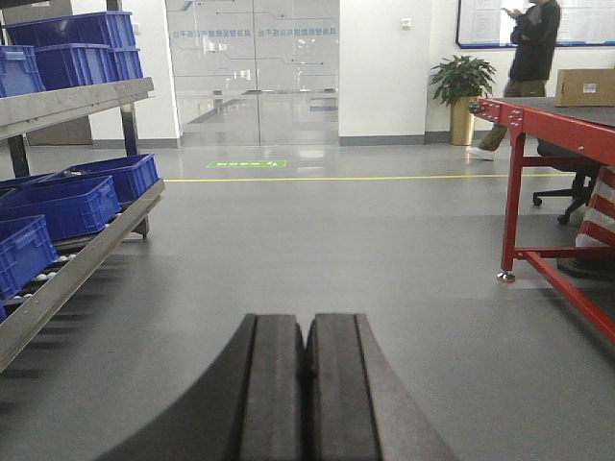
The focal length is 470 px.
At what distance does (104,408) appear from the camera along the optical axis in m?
1.419

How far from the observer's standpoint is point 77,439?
4.289 feet

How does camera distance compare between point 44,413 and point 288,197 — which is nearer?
point 44,413

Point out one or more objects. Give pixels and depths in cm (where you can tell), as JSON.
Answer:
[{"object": "person", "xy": [530, 49]}, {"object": "potted plant", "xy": [463, 81]}, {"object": "package", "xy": [585, 86], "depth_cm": 191.0}]

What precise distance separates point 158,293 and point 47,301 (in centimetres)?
75.5

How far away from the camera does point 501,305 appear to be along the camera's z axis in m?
1.947

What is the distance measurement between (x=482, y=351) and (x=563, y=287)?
432 mm

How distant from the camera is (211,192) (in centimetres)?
368.9

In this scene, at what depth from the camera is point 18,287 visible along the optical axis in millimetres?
1413

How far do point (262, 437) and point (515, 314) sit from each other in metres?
2.036

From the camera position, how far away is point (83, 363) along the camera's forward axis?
64.26 inches

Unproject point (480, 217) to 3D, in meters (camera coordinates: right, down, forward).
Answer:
(1.161, 0.054, 2.983)

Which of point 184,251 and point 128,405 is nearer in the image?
point 128,405

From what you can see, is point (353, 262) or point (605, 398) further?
point (353, 262)

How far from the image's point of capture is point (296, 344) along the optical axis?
10.3cm

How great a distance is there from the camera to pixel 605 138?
4.549 ft

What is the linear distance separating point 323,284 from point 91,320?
3.203ft

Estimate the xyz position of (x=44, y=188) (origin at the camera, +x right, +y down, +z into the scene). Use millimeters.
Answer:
(-1097, -88, 2091)
